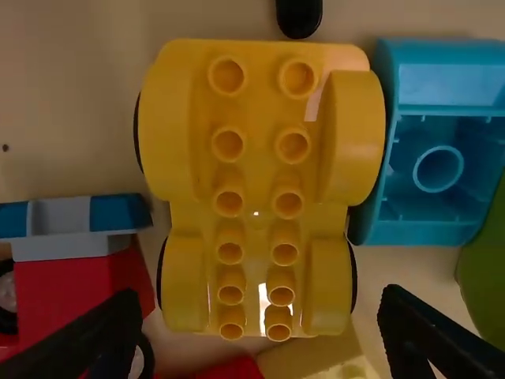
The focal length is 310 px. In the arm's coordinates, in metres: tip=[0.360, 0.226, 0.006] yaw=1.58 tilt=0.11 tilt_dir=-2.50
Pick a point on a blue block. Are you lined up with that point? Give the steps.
Blue block: pixel (431, 230)
Where the gripper would land: (261, 295)
Error right in the picture ≈ 0.051 m
Error up in the picture ≈ 0.022 m
Picture right, in the arm's axes = (cos(yaw), sin(yaw)) = (cos(1.58), sin(1.58)) = (-0.009, 1.000)
Picture up, in the arm's axes = (-sin(yaw), cos(yaw)) = (-1.000, -0.009)
Move = error right × picture right + error up × picture up = 0.051 × (-0.009, 1.000) + 0.022 × (-1.000, -0.009) = (-0.022, 0.051) m
Goal = tip + move = (0.360, 0.226) + (-0.022, 0.051) = (0.338, 0.277) m
Length of the move = √((-0.022)² + 0.051²) = 0.056 m
Lined up (within 0.02 m)? 0.056 ≥ 0.02, so no
